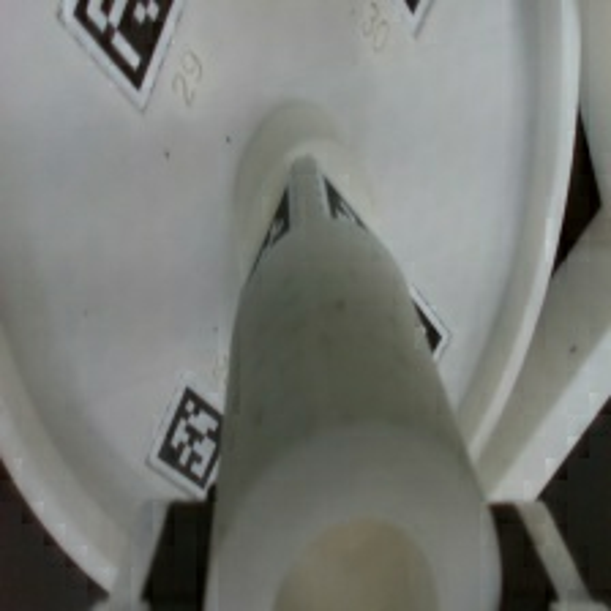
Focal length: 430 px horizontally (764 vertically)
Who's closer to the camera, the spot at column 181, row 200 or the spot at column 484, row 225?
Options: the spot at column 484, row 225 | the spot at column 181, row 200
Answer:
the spot at column 181, row 200
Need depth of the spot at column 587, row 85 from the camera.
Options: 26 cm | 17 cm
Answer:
17 cm
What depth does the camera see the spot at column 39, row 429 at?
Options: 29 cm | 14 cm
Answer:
14 cm
